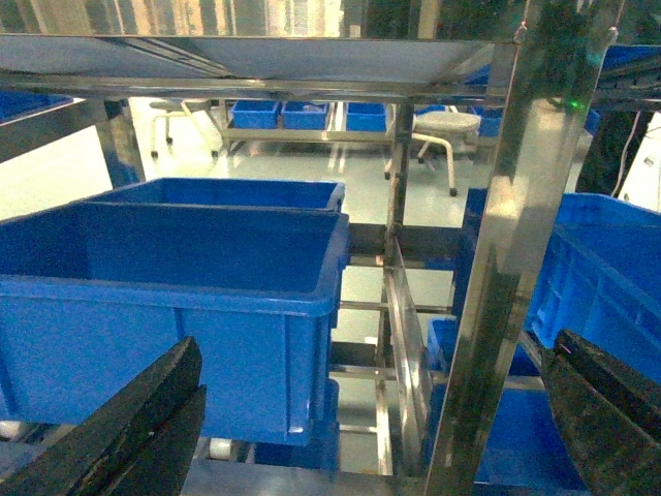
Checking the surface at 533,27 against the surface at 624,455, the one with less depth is the surface at 624,455.
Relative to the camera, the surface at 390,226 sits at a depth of 42 in.
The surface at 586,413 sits 3 in from the camera.
